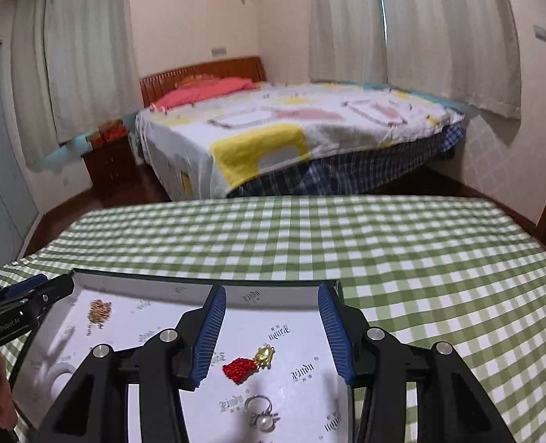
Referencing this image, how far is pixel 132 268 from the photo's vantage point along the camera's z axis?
281 mm

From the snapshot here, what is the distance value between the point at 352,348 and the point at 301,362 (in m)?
0.12

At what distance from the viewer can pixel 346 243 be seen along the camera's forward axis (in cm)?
29.5

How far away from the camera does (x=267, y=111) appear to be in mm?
710

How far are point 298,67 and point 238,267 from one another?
2.35m

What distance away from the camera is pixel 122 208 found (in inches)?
18.58

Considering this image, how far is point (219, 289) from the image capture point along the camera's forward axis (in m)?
0.11

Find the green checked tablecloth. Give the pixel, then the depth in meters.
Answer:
[406,241], 0.276 meters

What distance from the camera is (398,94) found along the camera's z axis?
1154mm

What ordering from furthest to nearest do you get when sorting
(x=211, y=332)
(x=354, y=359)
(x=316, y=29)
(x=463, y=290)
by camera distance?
1. (x=316, y=29)
2. (x=463, y=290)
3. (x=211, y=332)
4. (x=354, y=359)

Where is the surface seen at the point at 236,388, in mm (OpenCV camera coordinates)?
(-28, 128, 151)

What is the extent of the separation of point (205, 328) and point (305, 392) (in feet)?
0.38

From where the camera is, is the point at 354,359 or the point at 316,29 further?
the point at 316,29

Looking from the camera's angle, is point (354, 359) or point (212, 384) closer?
point (354, 359)

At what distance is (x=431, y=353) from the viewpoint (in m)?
0.06

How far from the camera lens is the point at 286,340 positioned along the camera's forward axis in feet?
0.60

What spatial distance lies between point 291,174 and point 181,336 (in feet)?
1.57

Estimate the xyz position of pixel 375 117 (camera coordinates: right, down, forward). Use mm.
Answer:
(354, -365, 730)

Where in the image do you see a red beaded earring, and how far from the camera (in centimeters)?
(244, 367), 15.9 centimeters
